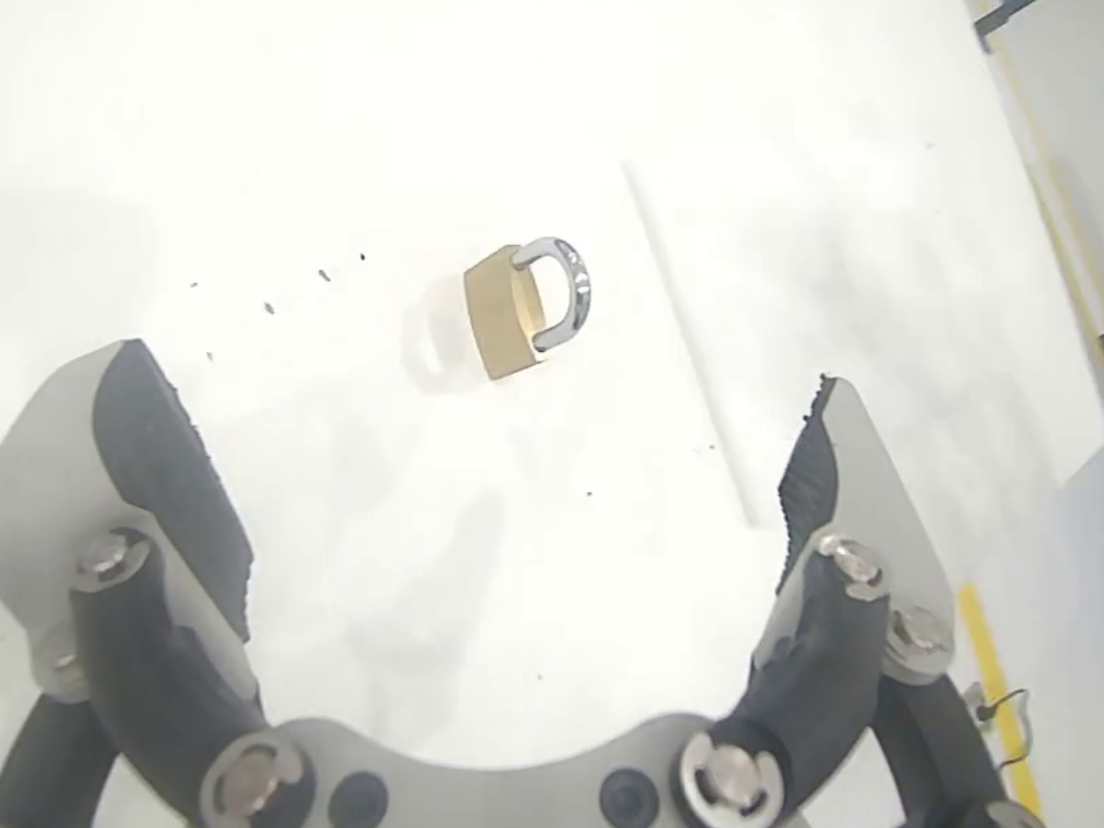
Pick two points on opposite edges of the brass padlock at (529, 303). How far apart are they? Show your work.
Physical span ≈ 4.0 cm
Opposite edges: (509, 246), (547, 351)
Span in pixels = √((547 - 509)² + (351 - 246)²) = 112 px
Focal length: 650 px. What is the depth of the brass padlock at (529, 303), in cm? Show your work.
Depth = focal length · physical span / span in pixels = 650 · 4.0 / 112 = 23.2 cm
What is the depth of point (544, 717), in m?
0.243
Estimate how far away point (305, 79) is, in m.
0.248
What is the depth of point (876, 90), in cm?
50.9
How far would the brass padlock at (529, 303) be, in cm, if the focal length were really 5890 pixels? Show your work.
Depth = focal length · physical span / span in pixels = 5890 · 4.0 / 112 = 210.4 cm
